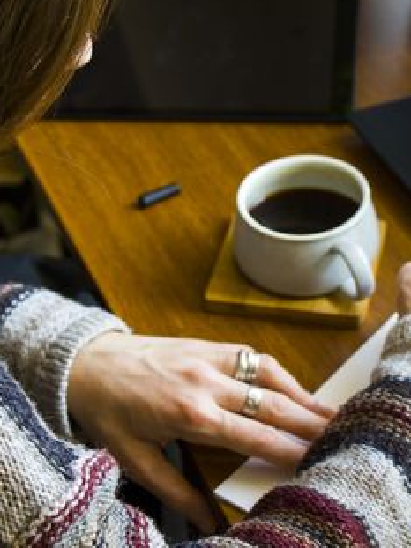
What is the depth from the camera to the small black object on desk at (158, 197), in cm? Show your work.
Opposite edges: (134, 204), (181, 186)
Real span across the view ≈ 4.0 cm
Span in pixels = √((181 - 134)² + (204 - 186)²) = 50 px
Focal length ≈ 1170 px
Distance = focal length × real span / span in pixels = 1170 × 4.0 / 50 = 93.6 cm
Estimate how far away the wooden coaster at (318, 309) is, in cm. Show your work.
Opposite edges: (219, 249), (378, 269)
Real span across the view ≈ 11.4 cm
Span in pixels = √((378 - 219)² + (269 - 249)²) = 160 px
Distance = focal length × real span / span in pixels = 1170 × 11.4 / 160 = 83.4 cm
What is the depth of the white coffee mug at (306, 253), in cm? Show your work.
Opposite edges: (233, 227), (379, 227)
Real span across the view ≈ 10.4 cm
Span in pixels = 379 - 233 = 146 px
Distance = focal length × real span / span in pixels = 1170 × 10.4 / 146 = 83.3 cm
